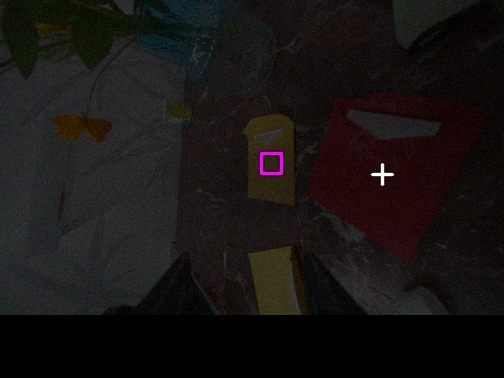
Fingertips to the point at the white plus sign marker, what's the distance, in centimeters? approx. 15.1 centimetres
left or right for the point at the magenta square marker right
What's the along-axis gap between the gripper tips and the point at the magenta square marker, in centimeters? approx. 19.3 centimetres
